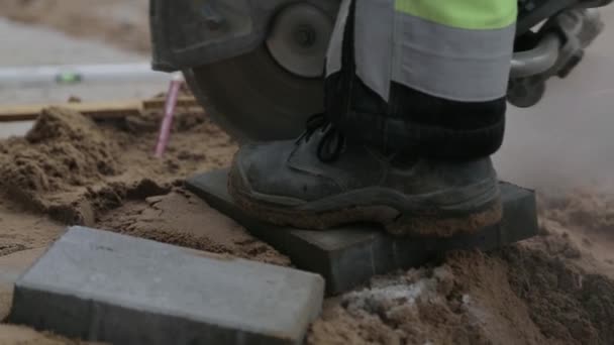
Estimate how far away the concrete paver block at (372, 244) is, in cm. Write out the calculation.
Endpoints: (184, 185), (535, 200)
Actual size ≈ 34.4 cm
Size in the image = sqrt((535 - 184)^2 + (200 - 185)^2) = 351 px
Focal length ≈ 2800 px
Depth = focal length * actual size / size in the image = 2800 * 34.4 / 351 = 274.4 cm
